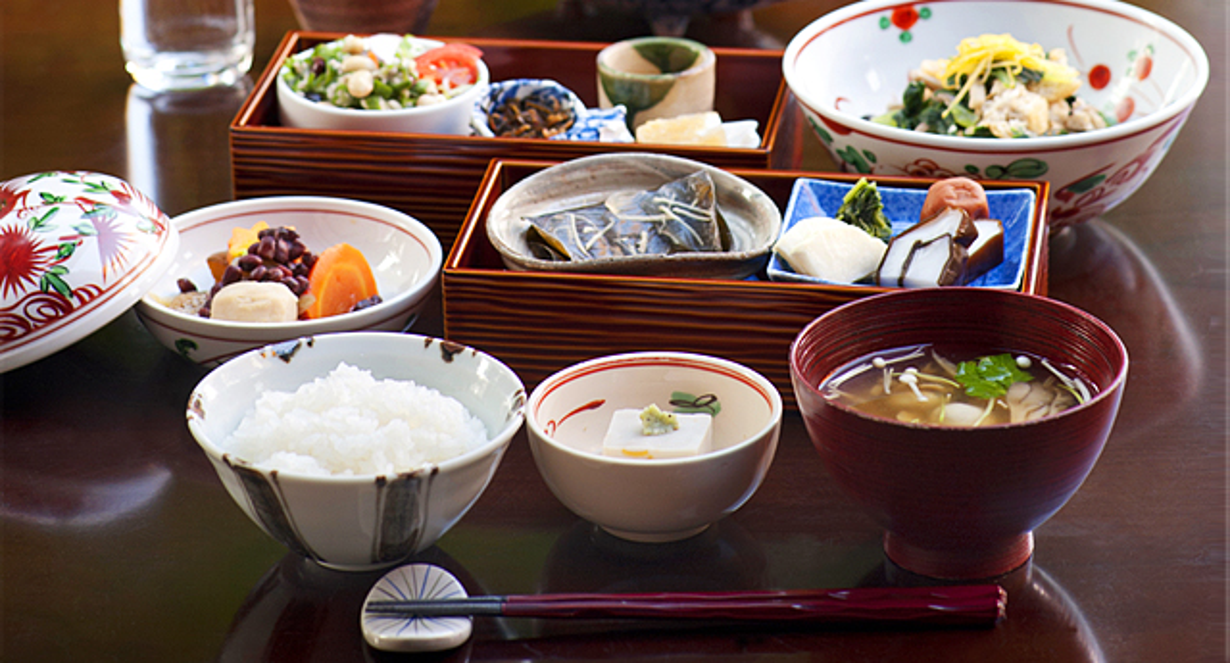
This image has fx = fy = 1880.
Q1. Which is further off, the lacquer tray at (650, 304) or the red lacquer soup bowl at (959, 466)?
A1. lacquer tray

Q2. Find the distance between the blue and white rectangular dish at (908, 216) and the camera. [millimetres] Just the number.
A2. 848

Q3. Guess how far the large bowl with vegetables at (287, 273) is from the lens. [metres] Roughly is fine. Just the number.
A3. 0.81

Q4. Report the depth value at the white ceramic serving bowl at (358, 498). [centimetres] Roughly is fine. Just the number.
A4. 64

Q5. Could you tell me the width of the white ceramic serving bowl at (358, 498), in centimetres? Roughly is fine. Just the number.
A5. 11

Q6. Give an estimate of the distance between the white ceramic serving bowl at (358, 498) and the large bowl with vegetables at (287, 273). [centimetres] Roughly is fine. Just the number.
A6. 19

